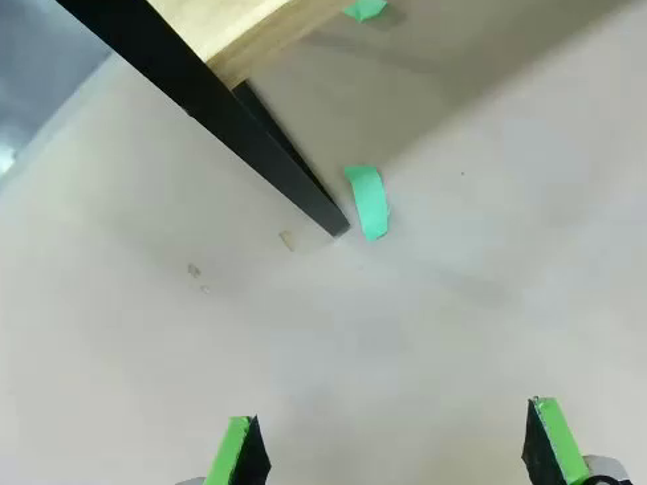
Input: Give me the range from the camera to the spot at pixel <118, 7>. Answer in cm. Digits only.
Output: 7.1
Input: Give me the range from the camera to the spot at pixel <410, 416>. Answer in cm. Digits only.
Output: 22.5
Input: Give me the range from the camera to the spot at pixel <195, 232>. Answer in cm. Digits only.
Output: 27.5
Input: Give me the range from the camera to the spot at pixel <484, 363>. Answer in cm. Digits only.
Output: 22.1
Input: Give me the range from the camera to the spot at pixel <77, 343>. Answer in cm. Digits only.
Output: 28.5
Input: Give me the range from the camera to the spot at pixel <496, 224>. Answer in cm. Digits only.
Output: 23.2
